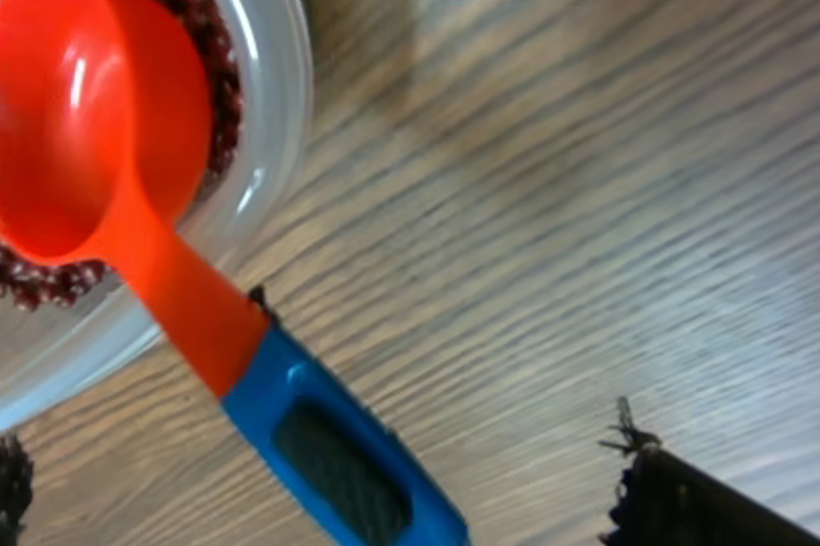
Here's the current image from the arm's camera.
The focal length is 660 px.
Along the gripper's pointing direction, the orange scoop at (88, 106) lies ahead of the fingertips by 8.6 cm.
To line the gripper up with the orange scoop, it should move 5.9 cm to the left and 3.4 cm up.
